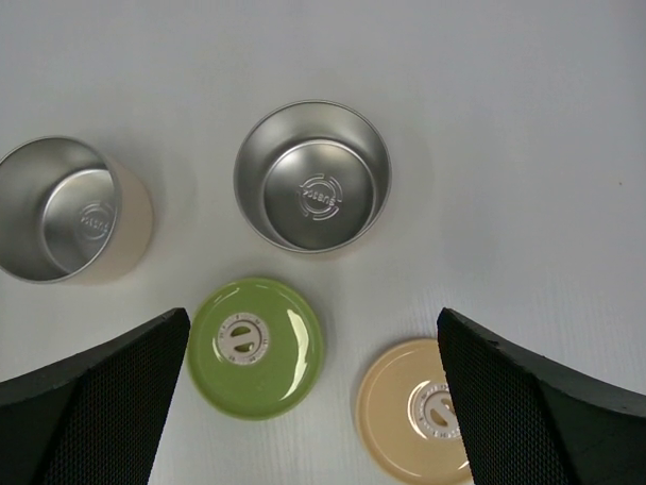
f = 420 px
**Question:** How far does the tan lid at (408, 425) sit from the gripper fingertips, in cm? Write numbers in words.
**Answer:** Twenty-two centimetres

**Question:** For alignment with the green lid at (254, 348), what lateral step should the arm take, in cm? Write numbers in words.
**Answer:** Left by five centimetres

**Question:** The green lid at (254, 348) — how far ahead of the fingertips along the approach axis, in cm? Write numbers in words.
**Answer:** Eight centimetres

